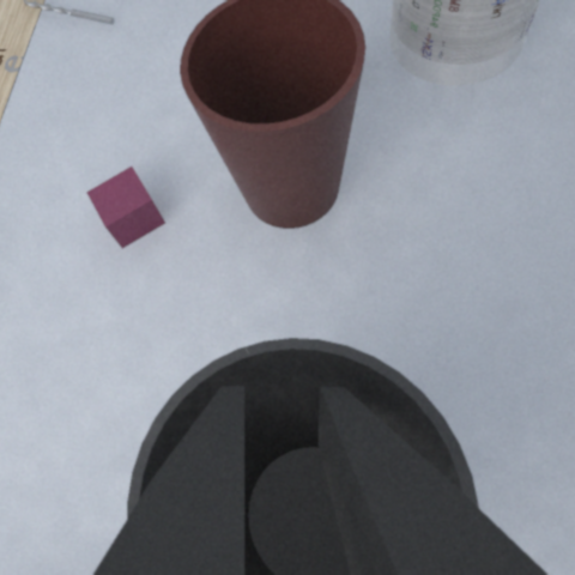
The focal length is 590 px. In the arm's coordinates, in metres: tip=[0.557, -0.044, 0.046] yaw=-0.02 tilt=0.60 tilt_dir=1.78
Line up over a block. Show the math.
Block: pixel (126, 207)
Going straight down, the gripper lands at: (304, 455)
Error right in the image ≈ -0.078 m
Error up in the image ≈ 0.111 m
Image right, in the arm's axes = (cos(yaw), sin(yaw)) = (cos(-0.02), sin(-0.02)) = (1.000, -0.020)
Image up, in the arm's axes = (-sin(yaw), cos(yaw)) = (0.020, 1.000)
Move = error right × image right + error up × image up = -0.078 × (1.000, -0.020) + 0.111 × (0.020, 1.000) = (-0.076, 0.113) m
Target = tip + move = (0.557, -0.044) + (-0.076, 0.113) = (0.481, 0.069) m
Length of the move = √((-0.076)² + 0.113²) = 0.136 m
Already lined up (within 0.02 m)? 0.136 ≥ 0.02, so no
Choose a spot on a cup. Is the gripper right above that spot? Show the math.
Cup: pixel (289, 443)
Going straight down, the gripper lands at: (304, 455)
Error right in the image ≈ -0.005 m
Error up in the image ≈ 0.003 m
Image right, in the arm's axes = (cos(yaw), sin(yaw)) = (cos(-0.02), sin(-0.02)) = (1.000, -0.020)
Image up, in the arm's axes = (-sin(yaw), cos(yaw)) = (0.020, 1.000)
Move = error right × image right + error up × image up = -0.005 × (1.000, -0.020) + 0.003 × (0.020, 1.000) = (-0.005, 0.003) m
Target = tip + move = (0.557, -0.044) + (-0.005, 0.003) = (0.552, -0.041) m
Length of the move = √((-0.005)² + 0.003²) = 0.006 m
Lined up (within 0.02 m)? 0.006 < 0.02, so yes
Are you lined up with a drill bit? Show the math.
Drill bit: pixel (73, 12)
Going straight down, the gripper lands at: (304, 455)
Error right in the image ≈ -0.130 m
Error up in the image ≈ 0.265 m
Image right, in the arm's axes = (cos(yaw), sin(yaw)) = (cos(-0.02), sin(-0.02)) = (1.000, -0.020)
Image up, in the arm's axes = (-sin(yaw), cos(yaw)) = (0.020, 1.000)
Move = error right × image right + error up × image up = -0.130 × (1.000, -0.020) + 0.265 × (0.020, 1.000) = (-0.125, 0.268) m
Target = tip + move = (0.557, -0.044) + (-0.125, 0.268) = (0.432, 0.224) m
Length of the move = √((-0.125)² + 0.268²) = 0.296 m
Lined up (within 0.02 m)? 0.296 ≥ 0.02, so no
